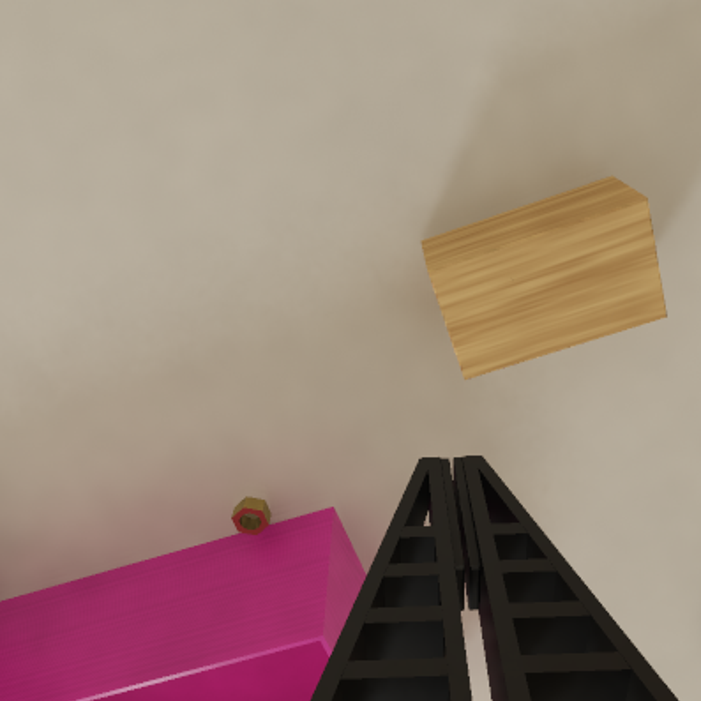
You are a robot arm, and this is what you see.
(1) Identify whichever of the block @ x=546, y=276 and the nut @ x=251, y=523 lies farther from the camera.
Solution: The nut.
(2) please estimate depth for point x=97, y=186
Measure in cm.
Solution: 26.0 centimeters.
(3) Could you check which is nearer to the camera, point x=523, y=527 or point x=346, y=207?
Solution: Point x=523, y=527.
